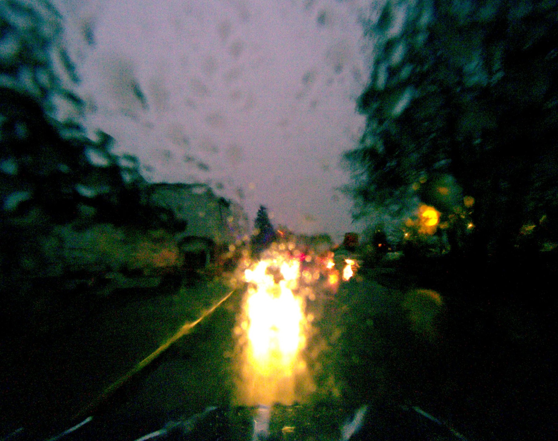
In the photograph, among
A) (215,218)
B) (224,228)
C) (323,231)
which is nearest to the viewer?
(215,218)

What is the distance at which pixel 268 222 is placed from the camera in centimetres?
7685

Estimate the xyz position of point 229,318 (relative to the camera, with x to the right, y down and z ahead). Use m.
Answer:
(-1.38, 2.71, 7.88)

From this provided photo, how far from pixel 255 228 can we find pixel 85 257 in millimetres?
63363

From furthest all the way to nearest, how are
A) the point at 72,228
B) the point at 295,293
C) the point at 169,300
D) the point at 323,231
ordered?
the point at 323,231, the point at 72,228, the point at 295,293, the point at 169,300

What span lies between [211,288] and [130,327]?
7.68 m

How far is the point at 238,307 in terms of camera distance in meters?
9.49

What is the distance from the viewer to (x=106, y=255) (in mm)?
14538

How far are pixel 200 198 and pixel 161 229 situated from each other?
1318cm

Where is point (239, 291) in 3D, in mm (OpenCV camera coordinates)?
(-1877, 3414, 13870)

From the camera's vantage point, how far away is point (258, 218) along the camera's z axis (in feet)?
256

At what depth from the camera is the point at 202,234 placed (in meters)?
31.6

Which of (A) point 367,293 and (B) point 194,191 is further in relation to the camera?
(B) point 194,191

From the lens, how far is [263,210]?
78468 mm

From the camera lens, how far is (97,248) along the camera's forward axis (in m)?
14.5

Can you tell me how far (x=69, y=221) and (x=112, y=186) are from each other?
288cm

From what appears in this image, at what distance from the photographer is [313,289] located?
13824 millimetres

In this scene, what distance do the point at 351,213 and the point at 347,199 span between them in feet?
17.6

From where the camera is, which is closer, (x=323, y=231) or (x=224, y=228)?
(x=323, y=231)

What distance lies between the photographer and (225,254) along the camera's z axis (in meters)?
38.9

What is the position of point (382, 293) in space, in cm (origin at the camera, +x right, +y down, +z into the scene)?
(450, 318, 1273)

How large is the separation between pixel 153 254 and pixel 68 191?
241 inches

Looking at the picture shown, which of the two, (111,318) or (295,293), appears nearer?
(111,318)
